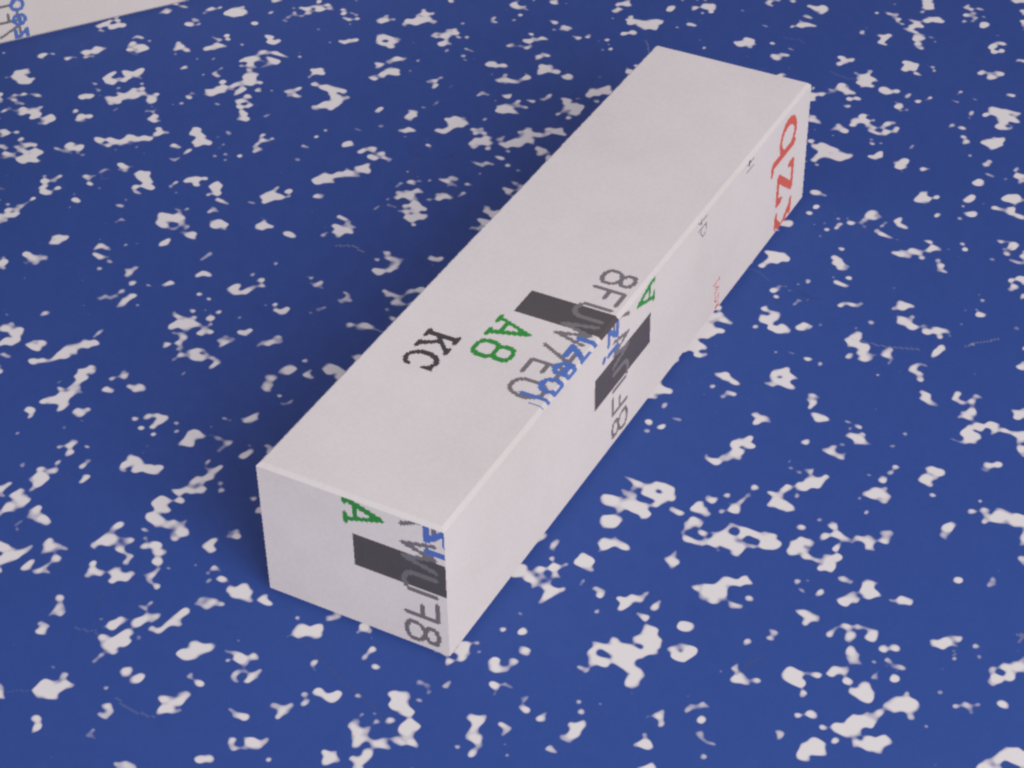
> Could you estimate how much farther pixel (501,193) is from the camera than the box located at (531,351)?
10.9 cm.
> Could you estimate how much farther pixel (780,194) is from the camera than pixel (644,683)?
11.4 cm.
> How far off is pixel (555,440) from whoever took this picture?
44.1 cm.
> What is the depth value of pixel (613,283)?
46.3 cm.
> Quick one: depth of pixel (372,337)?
50.6 cm.
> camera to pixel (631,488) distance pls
46.3 cm.
